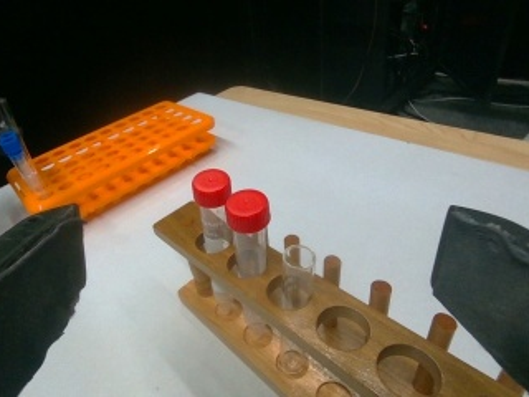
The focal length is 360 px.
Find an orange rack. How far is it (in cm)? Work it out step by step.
Location: (98, 169)
Edges: (26, 204), (213, 120)
Size in the image = sqrt((213 - 26)^2 + (204 - 120)^2) = 205 px
Actual size ≈ 23.4 cm
Depth = focal length * actual size / size in the image = 360 * 23.4 / 205 = 41.1 cm
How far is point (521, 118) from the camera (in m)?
1.560
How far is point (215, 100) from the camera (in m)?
0.636
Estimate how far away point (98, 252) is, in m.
0.361
